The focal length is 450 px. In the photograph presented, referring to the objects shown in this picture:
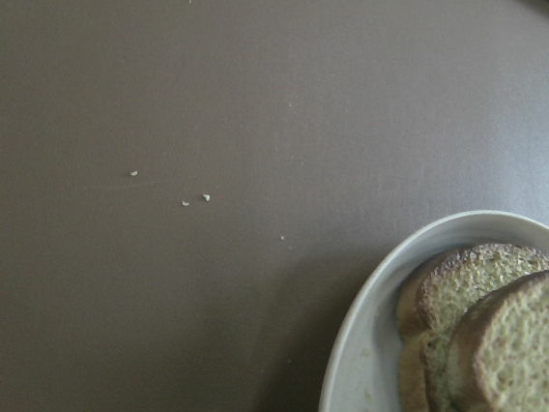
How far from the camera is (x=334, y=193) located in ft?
0.663

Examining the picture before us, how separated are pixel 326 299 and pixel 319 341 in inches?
0.68

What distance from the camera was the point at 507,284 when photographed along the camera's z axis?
0.584 feet

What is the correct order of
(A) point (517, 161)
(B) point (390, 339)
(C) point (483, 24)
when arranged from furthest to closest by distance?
(C) point (483, 24) → (A) point (517, 161) → (B) point (390, 339)

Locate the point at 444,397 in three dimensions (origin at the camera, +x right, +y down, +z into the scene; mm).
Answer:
(60, 68, 158)

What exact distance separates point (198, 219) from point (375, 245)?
0.081 metres

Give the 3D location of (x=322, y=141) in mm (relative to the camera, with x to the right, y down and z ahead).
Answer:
(22, -30, 207)

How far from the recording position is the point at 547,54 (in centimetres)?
29.5

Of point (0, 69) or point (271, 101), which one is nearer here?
point (0, 69)

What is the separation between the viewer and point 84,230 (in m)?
0.159

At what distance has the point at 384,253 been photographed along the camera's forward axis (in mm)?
204

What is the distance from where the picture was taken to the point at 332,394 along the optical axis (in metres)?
0.170

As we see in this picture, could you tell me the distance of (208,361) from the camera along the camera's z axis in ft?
0.533

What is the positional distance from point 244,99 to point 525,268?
5.61 inches

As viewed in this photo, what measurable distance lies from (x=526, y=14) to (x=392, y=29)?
122 millimetres

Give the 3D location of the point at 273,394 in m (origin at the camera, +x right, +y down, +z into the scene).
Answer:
(-0.001, 0.070, 0.168)

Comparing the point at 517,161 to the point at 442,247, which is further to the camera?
the point at 517,161

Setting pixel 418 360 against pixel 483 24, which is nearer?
pixel 418 360

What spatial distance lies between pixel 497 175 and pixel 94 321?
214 mm

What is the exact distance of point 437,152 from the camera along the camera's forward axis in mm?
233

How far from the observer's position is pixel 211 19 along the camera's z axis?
20.2cm

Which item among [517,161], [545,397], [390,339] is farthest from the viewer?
[517,161]

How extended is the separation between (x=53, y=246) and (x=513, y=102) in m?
0.259
